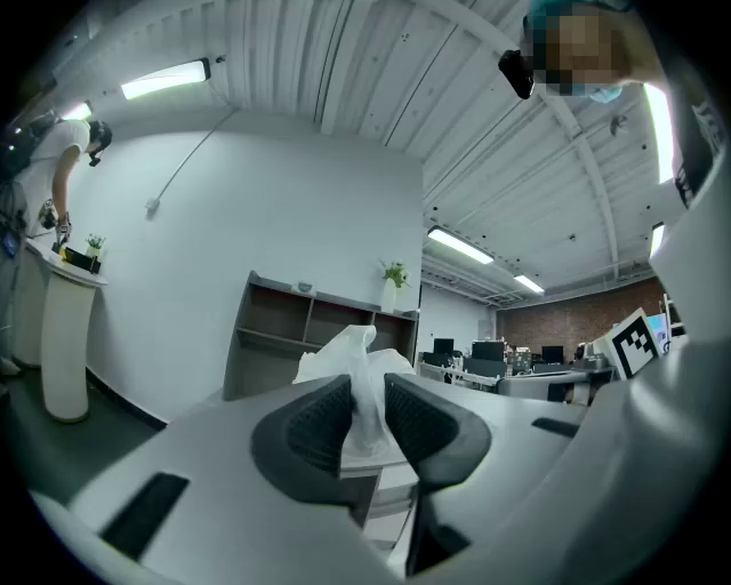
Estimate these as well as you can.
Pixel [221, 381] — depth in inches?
25.7

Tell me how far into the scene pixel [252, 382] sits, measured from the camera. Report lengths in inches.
27.8

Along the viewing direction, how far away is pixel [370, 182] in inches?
46.5

